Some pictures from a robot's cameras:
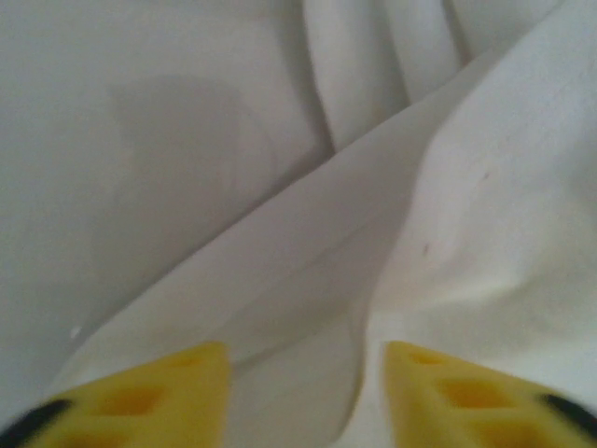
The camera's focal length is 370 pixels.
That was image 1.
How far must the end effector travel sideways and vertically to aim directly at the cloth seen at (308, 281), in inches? Right 0.0 inches, then up 0.4 inches.
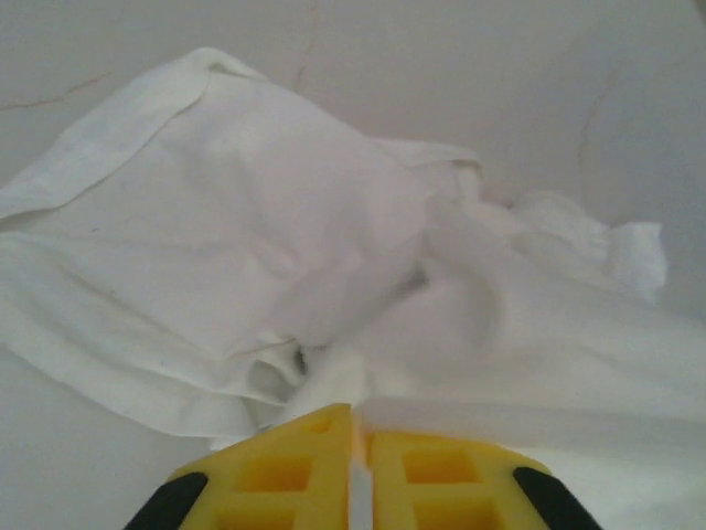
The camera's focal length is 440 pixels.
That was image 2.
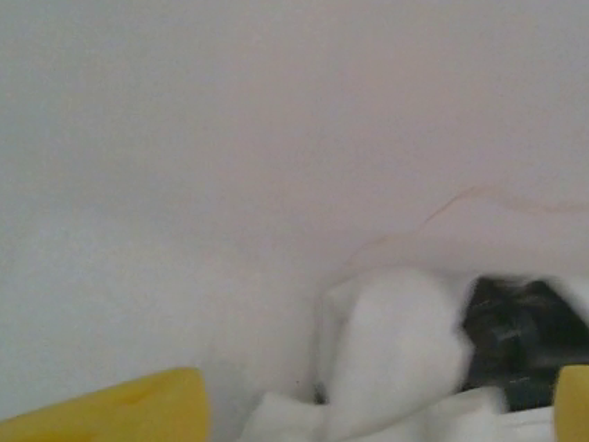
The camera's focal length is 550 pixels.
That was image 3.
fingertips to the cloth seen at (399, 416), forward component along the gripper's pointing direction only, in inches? 2.3 inches.
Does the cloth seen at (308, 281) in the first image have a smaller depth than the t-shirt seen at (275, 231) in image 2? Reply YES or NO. YES.
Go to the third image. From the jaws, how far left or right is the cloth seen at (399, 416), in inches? Right 0.3 inches.
